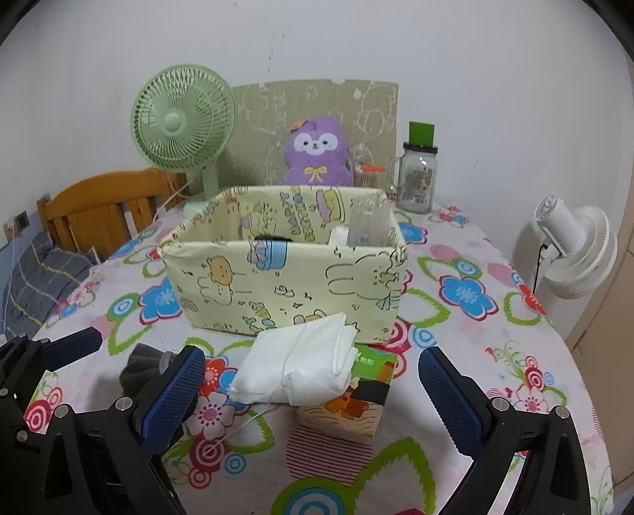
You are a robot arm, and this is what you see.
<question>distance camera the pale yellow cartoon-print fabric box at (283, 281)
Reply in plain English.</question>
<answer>The pale yellow cartoon-print fabric box at (283, 281) lies at roughly 18.4 centimetres from the camera.</answer>
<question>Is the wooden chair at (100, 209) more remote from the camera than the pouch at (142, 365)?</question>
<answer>Yes</answer>
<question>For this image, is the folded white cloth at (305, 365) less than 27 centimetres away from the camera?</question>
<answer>Yes</answer>
